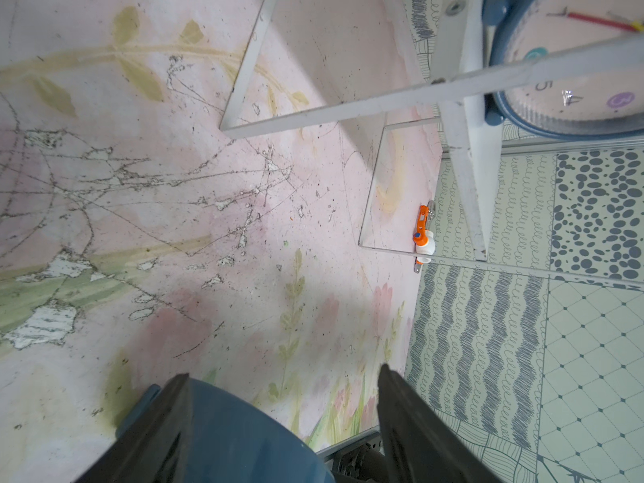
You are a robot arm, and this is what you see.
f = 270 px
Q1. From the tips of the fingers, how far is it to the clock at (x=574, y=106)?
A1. 23.0 cm

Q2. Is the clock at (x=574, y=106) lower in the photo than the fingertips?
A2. no

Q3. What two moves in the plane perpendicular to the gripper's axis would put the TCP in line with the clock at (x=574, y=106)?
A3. right 17.9 cm, then up 7.9 cm

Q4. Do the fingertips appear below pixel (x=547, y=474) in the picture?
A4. no

